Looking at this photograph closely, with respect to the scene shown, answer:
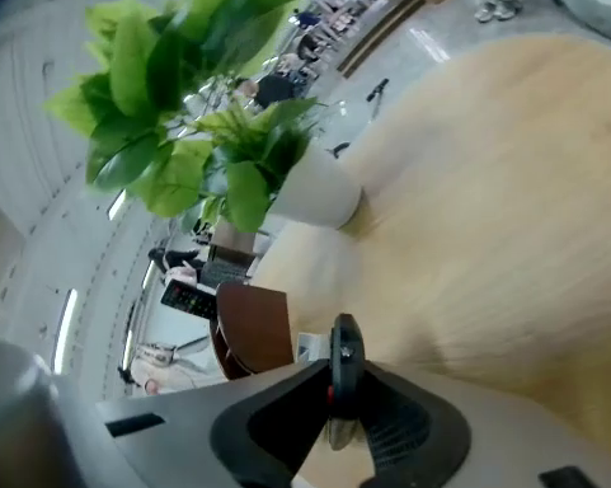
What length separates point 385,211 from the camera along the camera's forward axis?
0.630 ft

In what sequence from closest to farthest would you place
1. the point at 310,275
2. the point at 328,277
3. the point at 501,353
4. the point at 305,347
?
1. the point at 501,353
2. the point at 305,347
3. the point at 328,277
4. the point at 310,275

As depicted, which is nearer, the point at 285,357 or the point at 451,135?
the point at 451,135

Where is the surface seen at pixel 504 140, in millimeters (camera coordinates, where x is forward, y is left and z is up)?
(92, -146, 87)

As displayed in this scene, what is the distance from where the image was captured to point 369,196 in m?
0.23

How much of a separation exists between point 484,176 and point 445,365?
14.1cm

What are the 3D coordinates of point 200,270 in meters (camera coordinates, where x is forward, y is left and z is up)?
(2.490, 1.424, -0.322)

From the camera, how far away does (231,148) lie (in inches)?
6.90

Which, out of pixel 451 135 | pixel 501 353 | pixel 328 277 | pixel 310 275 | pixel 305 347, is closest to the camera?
pixel 501 353

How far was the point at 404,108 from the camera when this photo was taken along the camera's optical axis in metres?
0.22

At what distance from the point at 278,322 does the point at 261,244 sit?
298.0 centimetres

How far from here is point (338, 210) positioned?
0.753 ft

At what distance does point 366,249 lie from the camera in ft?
0.66

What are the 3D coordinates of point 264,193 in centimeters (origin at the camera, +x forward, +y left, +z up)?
(19.0, 4.0, 4.9)

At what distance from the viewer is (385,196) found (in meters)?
0.20

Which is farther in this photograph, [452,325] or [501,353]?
[452,325]

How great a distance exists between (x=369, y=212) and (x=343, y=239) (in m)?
0.05

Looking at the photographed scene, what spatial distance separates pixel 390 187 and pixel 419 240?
0.08 metres

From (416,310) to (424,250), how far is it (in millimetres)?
49

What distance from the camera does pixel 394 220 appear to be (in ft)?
0.58

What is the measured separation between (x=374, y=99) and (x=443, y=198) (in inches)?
70.04

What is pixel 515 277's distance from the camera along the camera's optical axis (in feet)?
0.23

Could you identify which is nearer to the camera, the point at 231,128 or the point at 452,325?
the point at 452,325
